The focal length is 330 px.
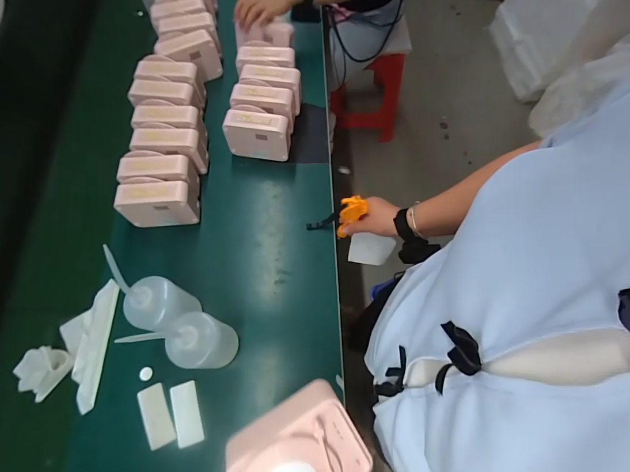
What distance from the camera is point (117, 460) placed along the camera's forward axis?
0.522m

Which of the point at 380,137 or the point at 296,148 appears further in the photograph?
the point at 380,137

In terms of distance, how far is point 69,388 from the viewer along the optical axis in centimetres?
55.4

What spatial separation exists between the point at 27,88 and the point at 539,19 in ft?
7.175

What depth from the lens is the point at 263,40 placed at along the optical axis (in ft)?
2.402

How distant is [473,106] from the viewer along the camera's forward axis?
5.423 feet

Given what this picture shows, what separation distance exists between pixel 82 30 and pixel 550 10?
1932mm

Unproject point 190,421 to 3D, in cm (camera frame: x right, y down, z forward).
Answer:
(-19.7, 29.5, 52.4)

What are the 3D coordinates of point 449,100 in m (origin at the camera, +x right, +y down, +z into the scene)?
(0.665, -0.670, 1.630)

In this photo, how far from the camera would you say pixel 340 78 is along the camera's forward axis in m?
1.087

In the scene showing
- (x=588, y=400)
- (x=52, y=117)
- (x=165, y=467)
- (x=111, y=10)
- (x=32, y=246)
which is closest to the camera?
(x=588, y=400)

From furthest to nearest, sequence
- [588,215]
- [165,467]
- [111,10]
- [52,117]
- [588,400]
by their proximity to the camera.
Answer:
[52,117], [111,10], [165,467], [588,215], [588,400]

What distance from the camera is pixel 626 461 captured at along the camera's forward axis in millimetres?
143

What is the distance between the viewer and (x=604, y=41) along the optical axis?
51.04 inches

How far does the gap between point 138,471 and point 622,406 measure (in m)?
0.638

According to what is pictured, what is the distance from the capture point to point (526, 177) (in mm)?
249

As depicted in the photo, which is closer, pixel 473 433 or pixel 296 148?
pixel 473 433

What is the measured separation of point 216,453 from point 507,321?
0.556 m

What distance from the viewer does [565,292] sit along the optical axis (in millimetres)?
186

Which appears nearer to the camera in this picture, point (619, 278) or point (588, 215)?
point (619, 278)

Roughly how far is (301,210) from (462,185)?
311 millimetres

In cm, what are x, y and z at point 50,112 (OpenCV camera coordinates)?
(-120.7, -56.4, 150.4)

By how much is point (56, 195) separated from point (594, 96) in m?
1.616
